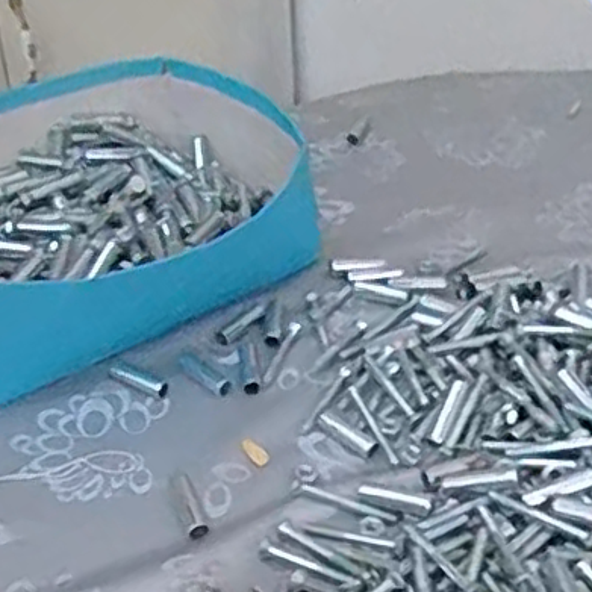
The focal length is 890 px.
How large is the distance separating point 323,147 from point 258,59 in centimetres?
66.1

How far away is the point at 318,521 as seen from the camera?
1.499 feet

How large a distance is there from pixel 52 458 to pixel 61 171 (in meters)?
0.239

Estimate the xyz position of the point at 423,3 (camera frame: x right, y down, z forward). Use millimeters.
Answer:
(186, -429, 1400)

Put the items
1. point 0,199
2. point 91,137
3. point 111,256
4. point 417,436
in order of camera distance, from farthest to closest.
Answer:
point 91,137
point 0,199
point 111,256
point 417,436

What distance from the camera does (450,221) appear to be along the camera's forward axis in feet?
2.301

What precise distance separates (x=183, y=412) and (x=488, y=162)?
39.4cm

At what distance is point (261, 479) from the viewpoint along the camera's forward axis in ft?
1.585

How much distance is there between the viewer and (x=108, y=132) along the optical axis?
710mm

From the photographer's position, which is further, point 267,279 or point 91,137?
point 91,137

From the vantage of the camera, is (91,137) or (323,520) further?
(91,137)

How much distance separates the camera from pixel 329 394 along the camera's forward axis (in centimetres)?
53.3

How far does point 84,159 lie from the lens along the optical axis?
682 mm

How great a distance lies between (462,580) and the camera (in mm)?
416

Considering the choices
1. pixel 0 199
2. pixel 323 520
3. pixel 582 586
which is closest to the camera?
pixel 582 586

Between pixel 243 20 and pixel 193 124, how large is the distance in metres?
0.694

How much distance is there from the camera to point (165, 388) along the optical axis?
1.749 ft

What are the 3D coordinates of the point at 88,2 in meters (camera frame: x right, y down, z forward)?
(-0.286, -0.397, 1.254)

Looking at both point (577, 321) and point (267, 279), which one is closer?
point (577, 321)

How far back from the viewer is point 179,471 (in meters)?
0.482

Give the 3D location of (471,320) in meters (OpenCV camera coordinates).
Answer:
(0.110, 0.017, 0.572)

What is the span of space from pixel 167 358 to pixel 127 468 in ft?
0.331

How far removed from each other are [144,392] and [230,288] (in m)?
0.096
